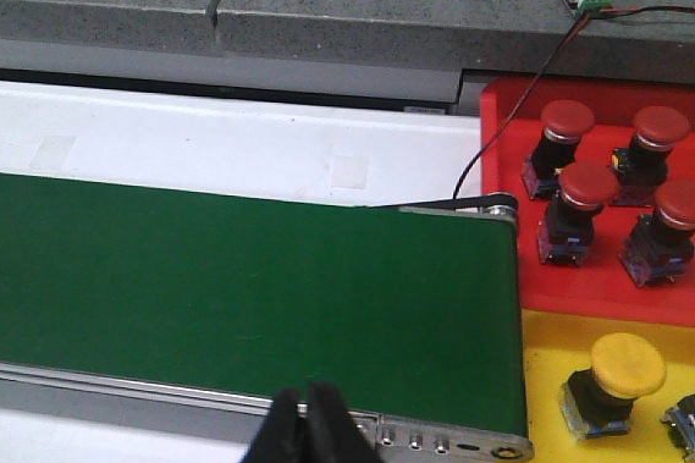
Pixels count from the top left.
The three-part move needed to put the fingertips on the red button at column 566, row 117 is 0.19 m to the right, 0.02 m up and 0.36 m forward.
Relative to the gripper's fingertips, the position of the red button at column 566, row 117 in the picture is higher.
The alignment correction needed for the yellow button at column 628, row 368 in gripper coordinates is 0.17 m to the right and 0.09 m down.
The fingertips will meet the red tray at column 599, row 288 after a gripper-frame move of 0.21 m to the right, 0.10 m down and 0.31 m forward.
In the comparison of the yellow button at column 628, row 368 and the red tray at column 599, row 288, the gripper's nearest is the yellow button.
